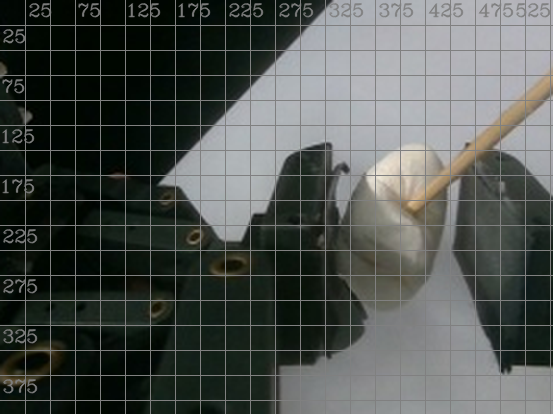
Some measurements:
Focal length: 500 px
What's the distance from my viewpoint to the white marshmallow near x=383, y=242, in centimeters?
It's 8.5 cm away.
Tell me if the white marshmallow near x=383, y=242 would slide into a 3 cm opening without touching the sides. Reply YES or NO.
YES
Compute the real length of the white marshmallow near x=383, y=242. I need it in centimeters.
About 3.2 cm.
